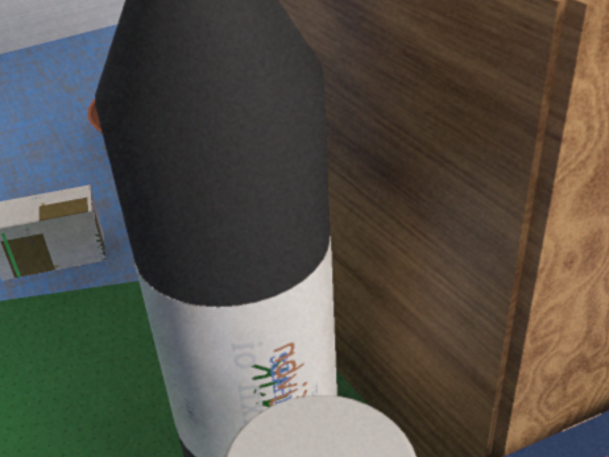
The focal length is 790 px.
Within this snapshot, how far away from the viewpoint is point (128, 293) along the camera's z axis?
55.7 centimetres

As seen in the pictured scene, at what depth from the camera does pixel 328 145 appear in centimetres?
38.8

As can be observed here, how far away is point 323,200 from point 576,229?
0.10 metres

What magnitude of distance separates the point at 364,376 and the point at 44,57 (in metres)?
0.60

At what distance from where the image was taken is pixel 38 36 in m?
0.90

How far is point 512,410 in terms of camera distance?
0.34 meters

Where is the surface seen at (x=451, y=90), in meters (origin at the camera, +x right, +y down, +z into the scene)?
(0.053, -0.050, 0.291)

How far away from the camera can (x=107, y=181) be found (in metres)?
0.68

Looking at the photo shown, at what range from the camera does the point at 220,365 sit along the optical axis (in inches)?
13.31

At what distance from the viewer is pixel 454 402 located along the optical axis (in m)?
0.38

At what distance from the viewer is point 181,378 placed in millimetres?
357

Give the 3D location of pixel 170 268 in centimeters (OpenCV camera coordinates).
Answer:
(-5.3, 1.6, 30.9)

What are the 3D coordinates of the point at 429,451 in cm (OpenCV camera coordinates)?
(6.7, 11.9, 42.0)

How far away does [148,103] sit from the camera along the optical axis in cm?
26.9
